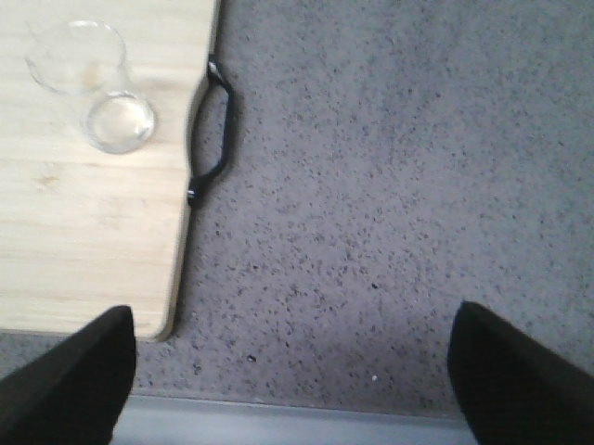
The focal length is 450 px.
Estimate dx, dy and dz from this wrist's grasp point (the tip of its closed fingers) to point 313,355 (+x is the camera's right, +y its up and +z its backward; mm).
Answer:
(6, -47, -135)

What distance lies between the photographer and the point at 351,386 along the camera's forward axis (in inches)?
9.73

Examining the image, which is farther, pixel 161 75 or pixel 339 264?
pixel 161 75

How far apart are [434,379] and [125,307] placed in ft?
0.635

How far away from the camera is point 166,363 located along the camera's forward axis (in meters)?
0.248

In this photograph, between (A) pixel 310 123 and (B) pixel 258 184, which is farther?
(A) pixel 310 123

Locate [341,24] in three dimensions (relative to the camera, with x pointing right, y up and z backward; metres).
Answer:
(0.032, 0.147, -0.357)

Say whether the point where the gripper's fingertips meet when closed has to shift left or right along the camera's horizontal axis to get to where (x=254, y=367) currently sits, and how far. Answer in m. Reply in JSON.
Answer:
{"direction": "left", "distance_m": 0.026}

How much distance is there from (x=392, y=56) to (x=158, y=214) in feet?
0.687

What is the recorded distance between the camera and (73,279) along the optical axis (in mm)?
247

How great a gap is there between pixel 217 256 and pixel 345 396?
108 millimetres

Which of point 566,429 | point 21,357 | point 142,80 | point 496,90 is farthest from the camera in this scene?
point 496,90

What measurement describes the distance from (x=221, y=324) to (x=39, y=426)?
18.9cm

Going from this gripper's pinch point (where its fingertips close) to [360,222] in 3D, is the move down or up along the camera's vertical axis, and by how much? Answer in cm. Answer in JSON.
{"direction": "up", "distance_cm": 2.6}

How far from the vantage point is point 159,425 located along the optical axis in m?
0.238

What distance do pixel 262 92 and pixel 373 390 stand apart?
211 millimetres

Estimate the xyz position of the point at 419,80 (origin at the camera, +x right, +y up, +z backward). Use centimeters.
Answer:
(8.7, 9.8, -33.7)

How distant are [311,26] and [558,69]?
190 mm

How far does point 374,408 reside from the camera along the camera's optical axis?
243 millimetres

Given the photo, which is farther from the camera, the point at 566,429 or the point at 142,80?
the point at 142,80

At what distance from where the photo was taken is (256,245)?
278 mm

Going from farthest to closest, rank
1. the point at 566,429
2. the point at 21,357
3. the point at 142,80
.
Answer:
1. the point at 142,80
2. the point at 21,357
3. the point at 566,429

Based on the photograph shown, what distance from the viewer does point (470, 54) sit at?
13.72 inches

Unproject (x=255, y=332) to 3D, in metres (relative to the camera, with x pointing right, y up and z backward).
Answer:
(-0.025, -0.068, -0.257)

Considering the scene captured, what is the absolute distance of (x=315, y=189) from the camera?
29.5cm

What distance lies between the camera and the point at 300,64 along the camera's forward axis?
1.112 ft

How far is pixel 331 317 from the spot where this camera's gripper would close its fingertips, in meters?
0.148
